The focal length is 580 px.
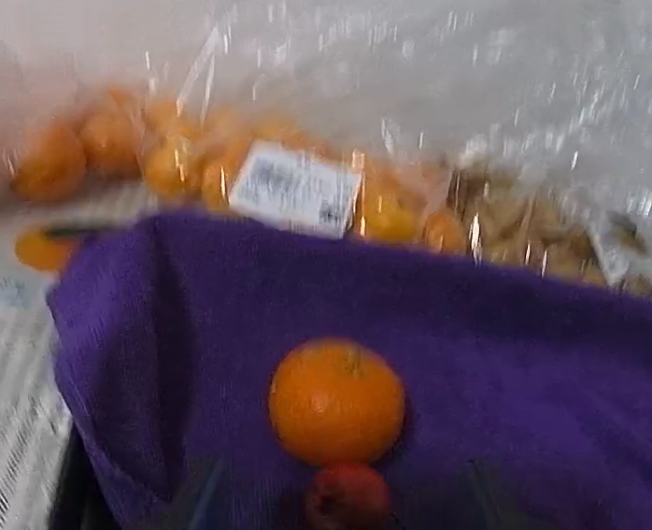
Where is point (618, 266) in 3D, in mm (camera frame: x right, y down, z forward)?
(158, -2, 282)

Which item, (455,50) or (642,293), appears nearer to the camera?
(642,293)

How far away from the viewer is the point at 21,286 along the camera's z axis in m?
0.209

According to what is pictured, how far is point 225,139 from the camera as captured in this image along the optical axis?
0.940 feet

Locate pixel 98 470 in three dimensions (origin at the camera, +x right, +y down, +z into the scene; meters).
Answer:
(-0.055, 0.048, 0.124)

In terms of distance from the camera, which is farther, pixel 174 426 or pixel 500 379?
pixel 500 379

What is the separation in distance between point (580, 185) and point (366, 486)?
8.70 inches

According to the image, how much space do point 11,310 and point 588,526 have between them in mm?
228

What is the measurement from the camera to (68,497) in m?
0.112

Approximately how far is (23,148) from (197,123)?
91 millimetres

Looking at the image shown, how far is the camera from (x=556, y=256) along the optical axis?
0.280 metres

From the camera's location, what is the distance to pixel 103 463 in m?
0.124

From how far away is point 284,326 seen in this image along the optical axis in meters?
0.212

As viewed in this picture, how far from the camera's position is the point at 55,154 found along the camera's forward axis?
0.254 meters

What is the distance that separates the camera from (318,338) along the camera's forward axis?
0.706 feet

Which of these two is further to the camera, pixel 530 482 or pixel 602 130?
pixel 602 130

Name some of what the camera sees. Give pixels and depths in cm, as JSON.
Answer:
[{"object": "purple towel", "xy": [541, 366], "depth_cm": 23.9}, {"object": "orange", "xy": [337, 399], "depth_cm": 15.9}, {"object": "small dark red fruit", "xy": [347, 502], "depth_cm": 14.5}]

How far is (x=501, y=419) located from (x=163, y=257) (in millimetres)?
139
